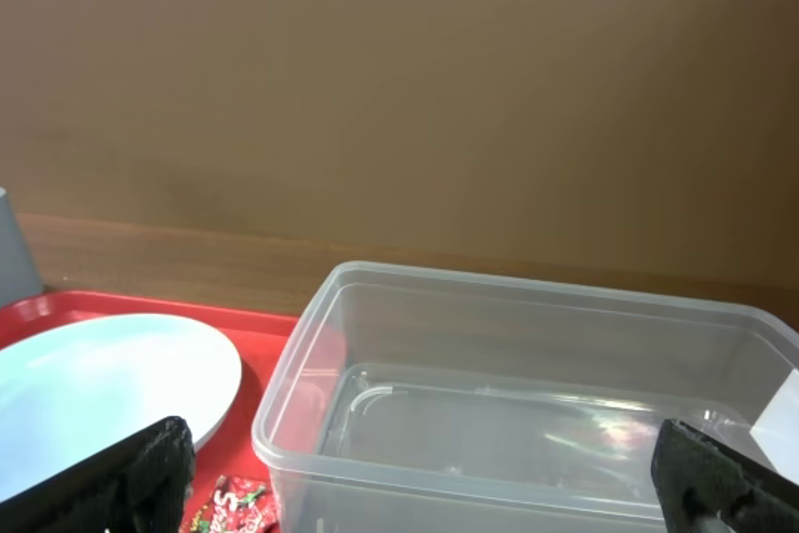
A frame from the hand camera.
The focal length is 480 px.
my fingertips and the plate at (88, 382), less than 0.2 m apart? Write 1 for yes and 0 for no.
0
Does the small red printed snack wrapper at (238, 511) lie on the left-hand or right-hand side of the gripper?
Left.
End effector frame, image vertical: up or down toward the small red printed snack wrapper at (238, 511)?
Down.
What's the distance to the small red printed snack wrapper at (238, 511) from the camera position?
0.261 m.
